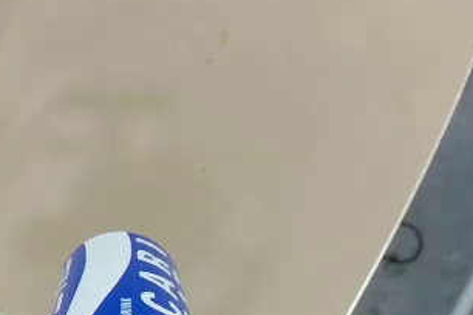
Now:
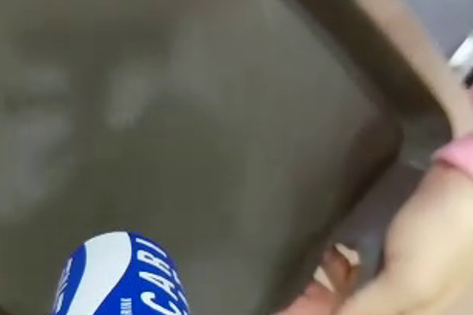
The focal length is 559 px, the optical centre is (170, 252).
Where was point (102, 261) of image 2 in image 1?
moved
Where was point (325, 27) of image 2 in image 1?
out of view
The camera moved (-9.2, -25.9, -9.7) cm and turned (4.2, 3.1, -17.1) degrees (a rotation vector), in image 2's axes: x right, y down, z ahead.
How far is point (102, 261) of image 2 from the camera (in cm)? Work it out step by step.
Match in image 1: it moved, so can't triangulate
Estimated depth ≈ 17.5 cm
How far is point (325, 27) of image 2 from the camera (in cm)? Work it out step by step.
Match in image 1: out of view, so can't triangulate
Estimated depth ≈ 31.5 cm
